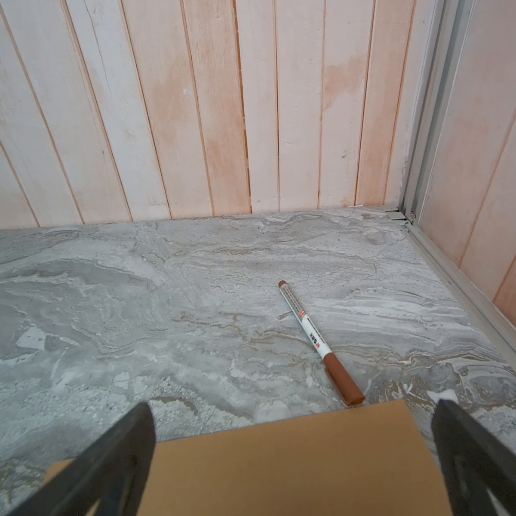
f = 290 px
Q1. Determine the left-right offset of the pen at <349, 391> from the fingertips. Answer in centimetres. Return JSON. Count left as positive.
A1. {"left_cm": -3.8}

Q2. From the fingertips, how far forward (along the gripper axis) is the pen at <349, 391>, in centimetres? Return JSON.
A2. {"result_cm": 8.8}

